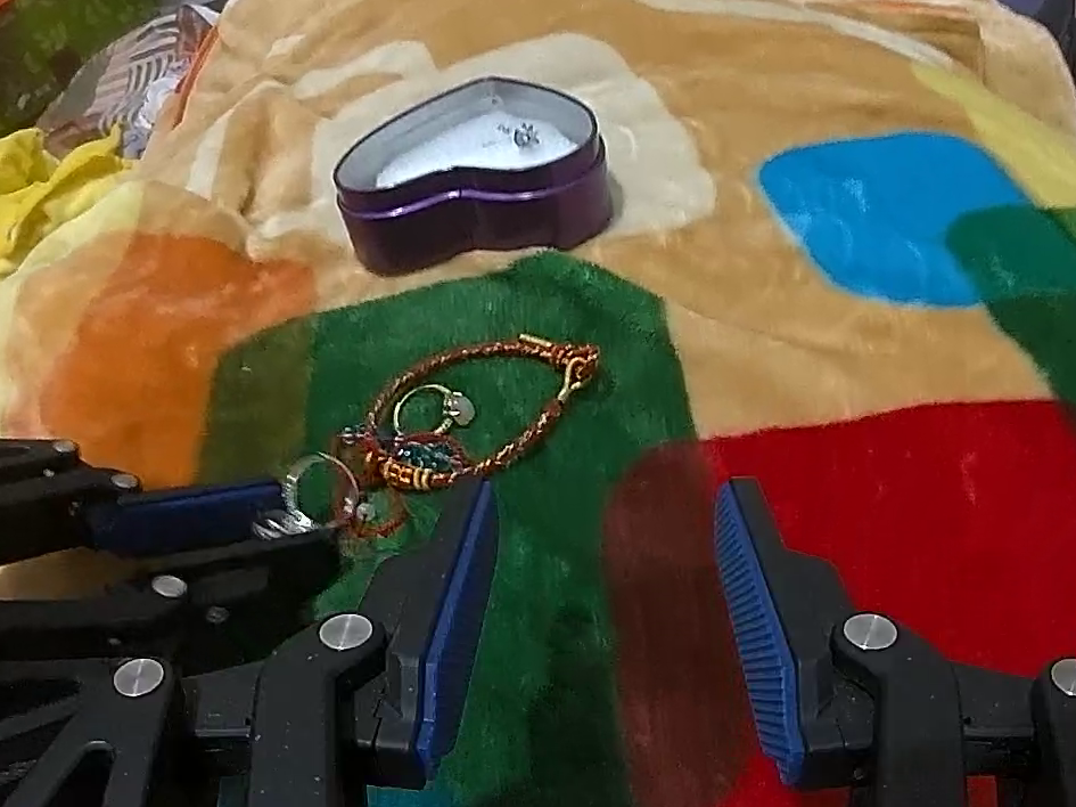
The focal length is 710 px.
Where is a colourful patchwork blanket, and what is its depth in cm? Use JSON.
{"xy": [869, 284], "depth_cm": 21.3}
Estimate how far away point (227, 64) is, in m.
0.574
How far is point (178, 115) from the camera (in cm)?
58.0
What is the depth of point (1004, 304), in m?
0.199
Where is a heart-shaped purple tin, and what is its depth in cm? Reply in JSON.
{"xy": [401, 190], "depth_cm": 23.3}
